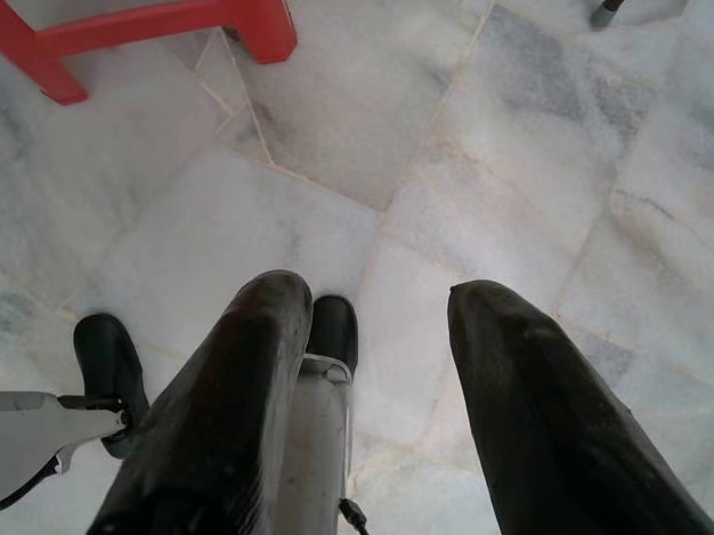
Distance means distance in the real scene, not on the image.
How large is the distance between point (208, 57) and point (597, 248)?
61.1cm

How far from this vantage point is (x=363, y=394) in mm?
651

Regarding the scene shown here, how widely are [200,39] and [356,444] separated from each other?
1.978ft

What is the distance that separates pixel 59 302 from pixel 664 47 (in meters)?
0.93

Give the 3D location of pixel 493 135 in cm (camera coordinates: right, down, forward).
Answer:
(19.2, -18.7, 65.1)

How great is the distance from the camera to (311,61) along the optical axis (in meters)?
0.64

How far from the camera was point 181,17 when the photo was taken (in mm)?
500

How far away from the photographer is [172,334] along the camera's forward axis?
643mm

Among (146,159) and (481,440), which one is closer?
(481,440)

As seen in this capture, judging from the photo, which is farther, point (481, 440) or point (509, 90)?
point (509, 90)

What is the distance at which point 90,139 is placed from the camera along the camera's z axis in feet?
2.06

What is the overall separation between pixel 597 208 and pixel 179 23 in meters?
0.59

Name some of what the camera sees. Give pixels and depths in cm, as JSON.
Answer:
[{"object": "stool", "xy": [261, 25], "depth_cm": 54.5}]

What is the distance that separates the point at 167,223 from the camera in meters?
0.64

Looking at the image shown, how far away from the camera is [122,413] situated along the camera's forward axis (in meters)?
0.50

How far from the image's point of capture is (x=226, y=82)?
0.63 metres

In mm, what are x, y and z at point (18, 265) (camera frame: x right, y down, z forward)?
(-464, -3, 629)
